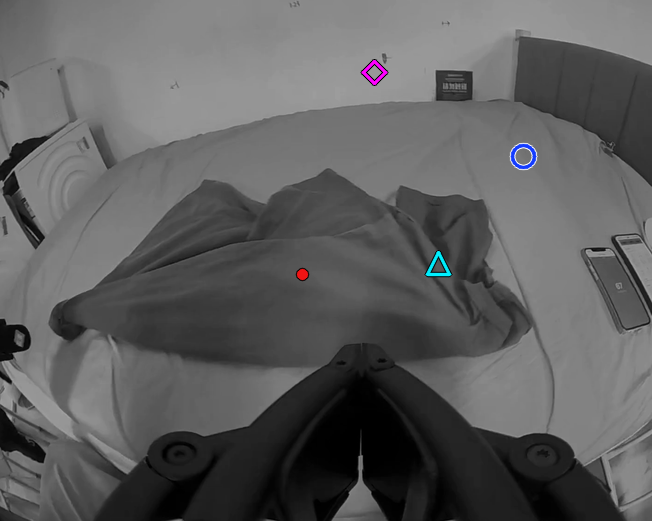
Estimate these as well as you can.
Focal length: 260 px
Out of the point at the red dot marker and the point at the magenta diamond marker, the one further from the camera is the point at the magenta diamond marker.
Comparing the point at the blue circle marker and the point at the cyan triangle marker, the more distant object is the point at the blue circle marker.
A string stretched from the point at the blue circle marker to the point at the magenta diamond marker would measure 76.5 centimetres.
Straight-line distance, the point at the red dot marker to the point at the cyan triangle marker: 15.6 centimetres.
